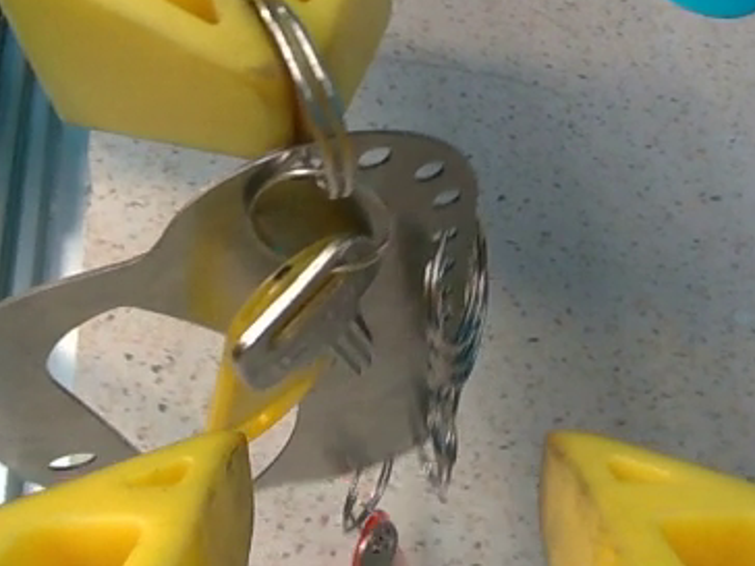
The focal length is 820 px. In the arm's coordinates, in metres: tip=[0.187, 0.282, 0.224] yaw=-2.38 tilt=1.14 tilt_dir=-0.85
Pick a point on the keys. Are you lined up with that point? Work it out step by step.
Keys: at (283, 309)
Spot straight below the gripper: below the picture
Error right in the picture ≈ -0.015 m
Error up in the picture ≈ 0.017 m
Picture right, in the arm's axes = (cos(yaw), sin(yaw)) = (cos(-2.38), sin(-2.38)) = (-0.724, -0.690)
Picture up, in the arm's axes = (-sin(yaw), cos(yaw)) = (0.690, -0.724)
Move = error right × picture right + error up × picture up = -0.015 × (-0.724, -0.690) + 0.017 × (0.690, -0.724) = (0.023, -0.002) m
New position = tip + move = (0.187, 0.282) + (0.023, -0.002) = (0.210, 0.280) m
Distance to move = √(0.023² + (-0.002)²) = 0.023 m
Lined up (within 0.02 m)? 0.023 ≥ 0.02, so no
